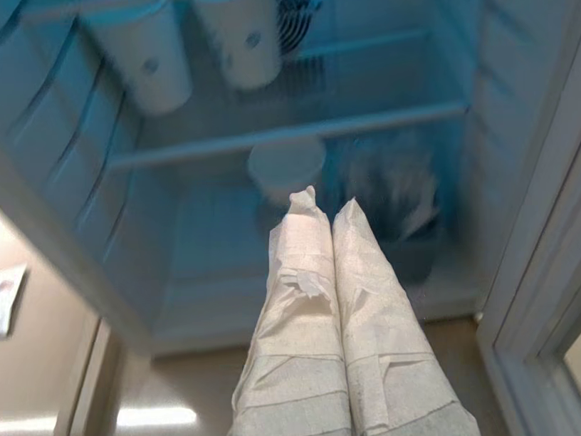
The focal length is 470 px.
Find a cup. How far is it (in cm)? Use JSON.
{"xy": [250, 47], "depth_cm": 38.0}
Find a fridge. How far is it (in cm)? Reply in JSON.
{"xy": [552, 100], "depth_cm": 25.2}
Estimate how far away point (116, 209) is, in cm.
39.6
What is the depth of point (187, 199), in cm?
55.3
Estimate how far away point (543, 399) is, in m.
0.351
